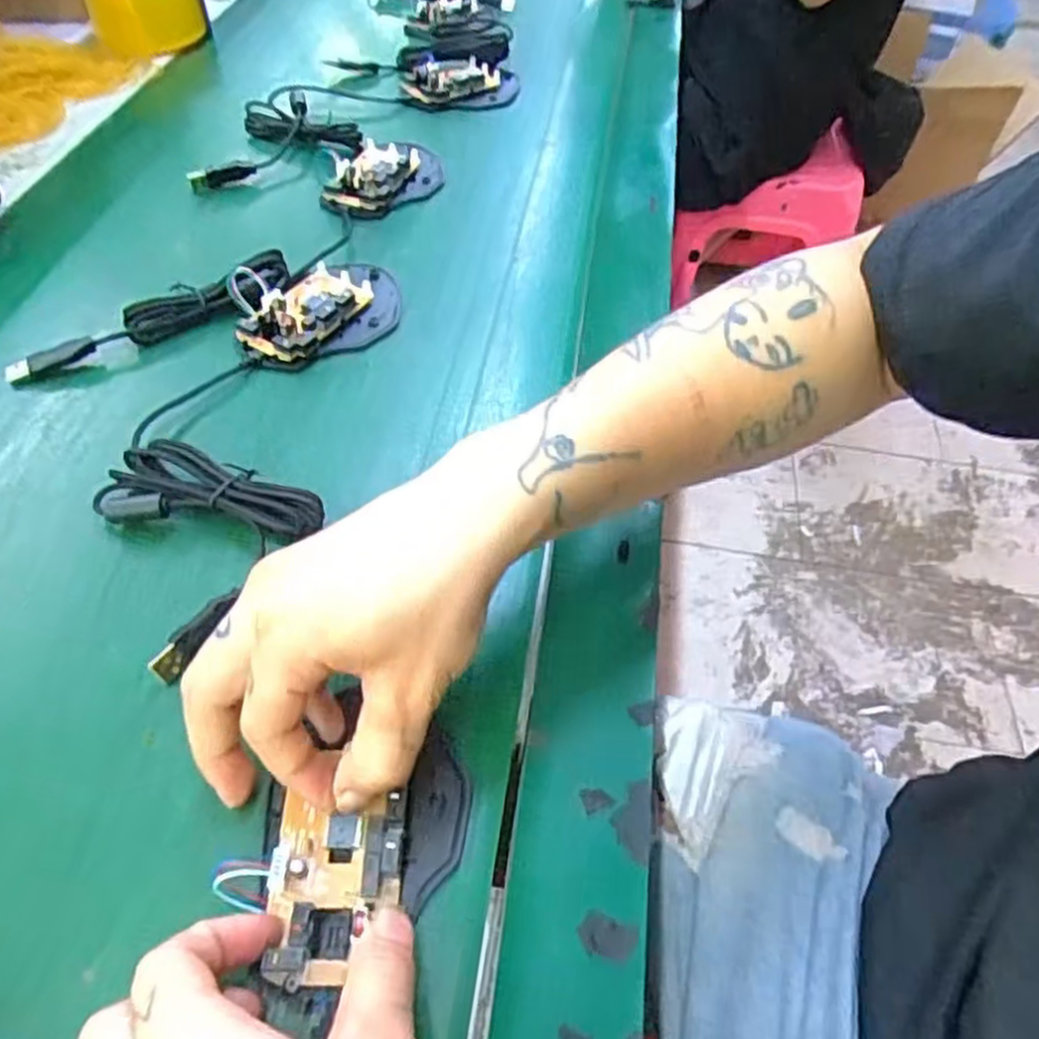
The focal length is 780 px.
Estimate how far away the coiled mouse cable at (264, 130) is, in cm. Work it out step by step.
Endpoints: (187, 176), (359, 128)
Actual size ≈ 13.8 cm
Size in the image = √((359 − 187)² + (176 − 128)²) = 179 px
Distance = focal length × actual size ÷ size in the image = 780 × 13.8 ÷ 179 = 60.1 cm
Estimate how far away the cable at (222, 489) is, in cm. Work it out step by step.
Endpoints: (98, 490), (324, 516)
Actual size ≈ 11.0 cm
Size in the image = √((324 − 98)² + (516 − 490)²) = 227 px
Distance = focal length × actual size ÷ size in the image = 780 × 11.0 ÷ 227 = 37.8 cm
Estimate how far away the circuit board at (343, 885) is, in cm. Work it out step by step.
Endpoints: (300, 797), (287, 991)
Actual size ≈ 6.7 cm
Size in the image = √((300 − 287)² + (991 − 797)²) = 194 px
Distance = focal length × actual size ÷ size in the image = 780 × 6.7 ÷ 194 = 26.9 cm
